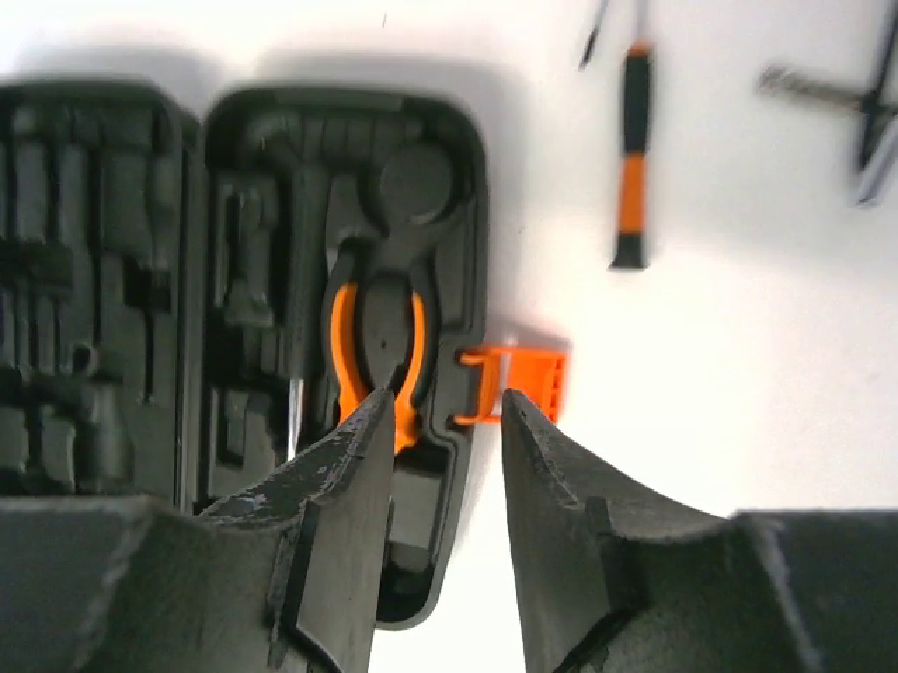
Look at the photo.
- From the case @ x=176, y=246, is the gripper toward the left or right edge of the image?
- Right
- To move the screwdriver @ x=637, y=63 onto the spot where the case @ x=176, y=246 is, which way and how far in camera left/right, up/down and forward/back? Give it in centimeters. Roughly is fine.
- Left: 22 centimeters, down: 7 centimeters, forward: 4 centimeters
